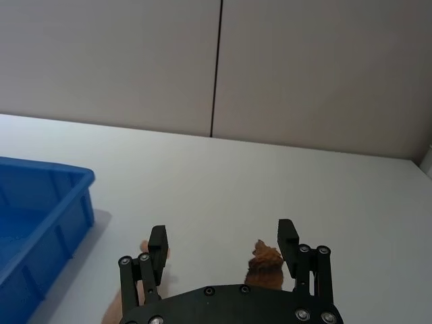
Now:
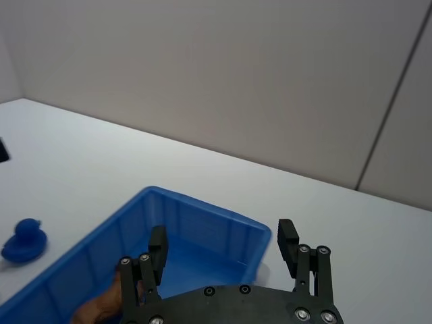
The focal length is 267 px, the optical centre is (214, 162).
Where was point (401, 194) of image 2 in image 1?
[245, 133]
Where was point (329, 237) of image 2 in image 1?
[177, 178]
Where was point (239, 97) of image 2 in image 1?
[80, 57]
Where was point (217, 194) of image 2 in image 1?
[66, 159]
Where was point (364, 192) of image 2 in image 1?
[217, 137]
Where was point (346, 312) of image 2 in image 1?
[180, 233]
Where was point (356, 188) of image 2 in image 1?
[211, 135]
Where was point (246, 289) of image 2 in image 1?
on the gripper
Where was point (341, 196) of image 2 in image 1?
[195, 143]
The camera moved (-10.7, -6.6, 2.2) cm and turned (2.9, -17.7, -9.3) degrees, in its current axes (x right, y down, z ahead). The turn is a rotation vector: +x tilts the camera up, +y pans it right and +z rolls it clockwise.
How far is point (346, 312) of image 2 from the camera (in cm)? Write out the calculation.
Same point in image 1: (180, 233)
Lens distortion: small
Without the rotation = (180, 233) rotated by (-2.9, 17.7, 9.3) degrees = (250, 248)
Parallax in x = 250 − 346 = -96 px
Pixels from centre = 250 − 214 = 36 px
Depth = (focal length × move right − pixels from centre × move ahead) / parallax = (267 × (-10.7) − 36 × 2.2) / (-96) = (-2856.9 − 79.2) / (-96) = -2936.1 / (-96) = 30.6 cm
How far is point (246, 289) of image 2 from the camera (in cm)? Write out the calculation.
Same point in image 1: it moves with the camera, so can't triangulate
Depth ≈ 11.4 cm
